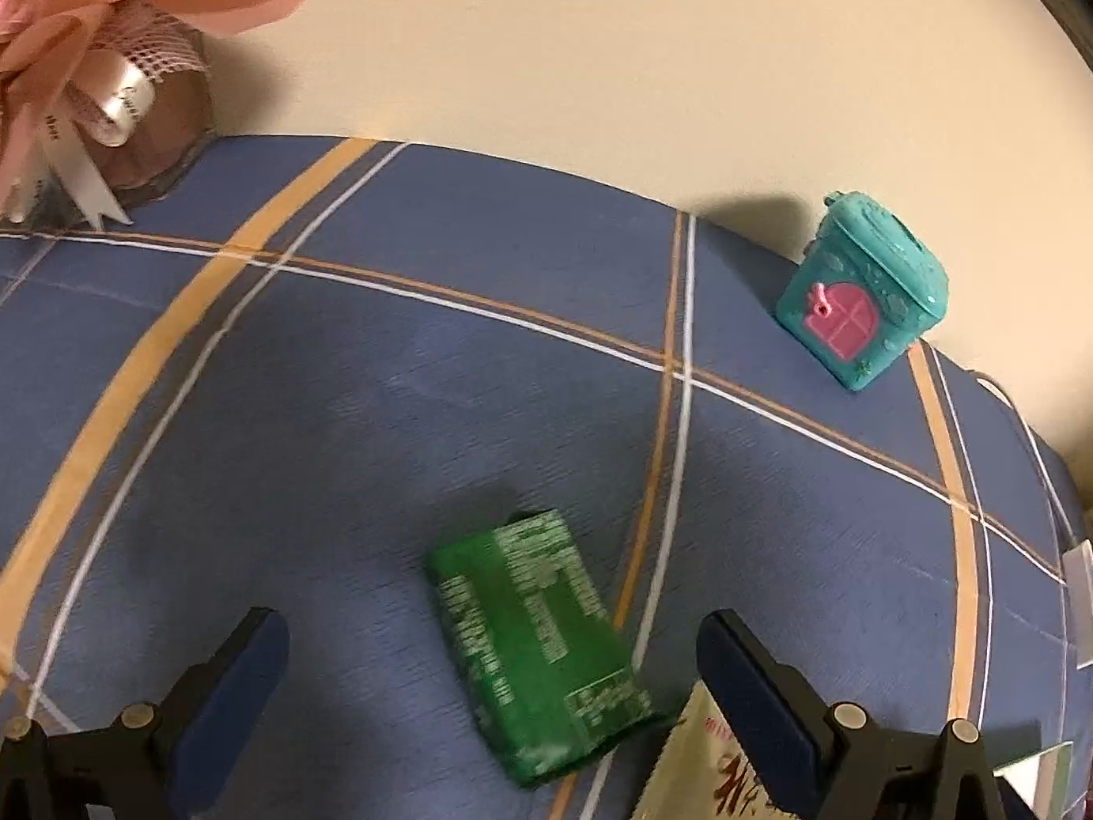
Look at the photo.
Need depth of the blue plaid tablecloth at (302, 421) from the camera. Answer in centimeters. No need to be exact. about 17 centimeters
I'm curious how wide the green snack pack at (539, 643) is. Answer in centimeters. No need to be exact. about 4 centimeters
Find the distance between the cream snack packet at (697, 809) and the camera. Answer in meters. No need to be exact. about 0.11 meters
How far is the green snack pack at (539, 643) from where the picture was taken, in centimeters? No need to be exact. about 12 centimeters
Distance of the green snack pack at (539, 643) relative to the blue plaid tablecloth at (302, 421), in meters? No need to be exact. about 0.12 meters
